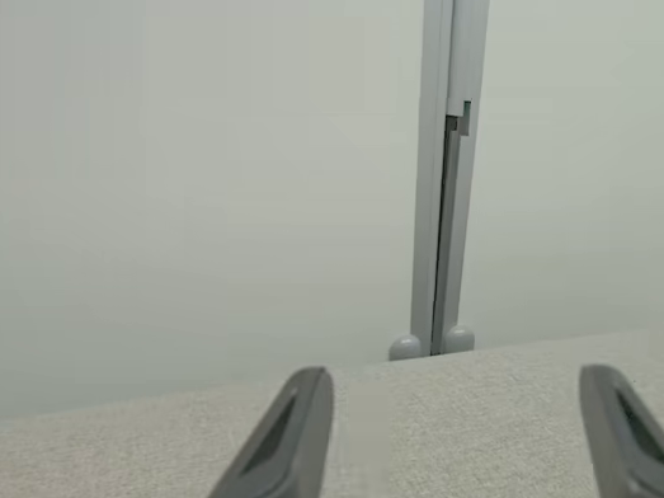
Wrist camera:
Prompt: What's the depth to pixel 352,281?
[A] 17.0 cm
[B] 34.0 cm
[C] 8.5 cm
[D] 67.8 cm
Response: [D] 67.8 cm

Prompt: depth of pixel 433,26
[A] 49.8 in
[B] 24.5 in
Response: [B] 24.5 in

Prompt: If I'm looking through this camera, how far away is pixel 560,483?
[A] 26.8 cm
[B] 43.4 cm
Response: [A] 26.8 cm

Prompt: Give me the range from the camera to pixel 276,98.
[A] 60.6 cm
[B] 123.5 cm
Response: [A] 60.6 cm

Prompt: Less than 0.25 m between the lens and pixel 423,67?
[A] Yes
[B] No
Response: [B] No

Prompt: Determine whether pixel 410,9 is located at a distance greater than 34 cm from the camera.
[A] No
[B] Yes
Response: [B] Yes

